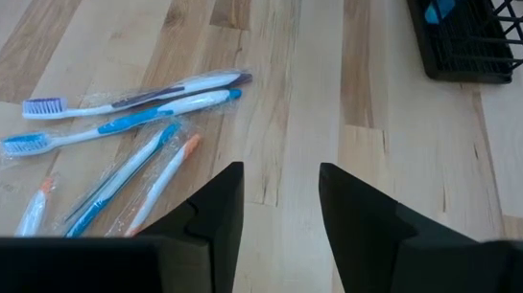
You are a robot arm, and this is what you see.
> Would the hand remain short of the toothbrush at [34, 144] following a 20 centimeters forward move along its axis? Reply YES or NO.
NO.
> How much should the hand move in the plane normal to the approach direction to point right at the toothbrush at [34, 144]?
17.4 centimeters left, 4.1 centimeters down.
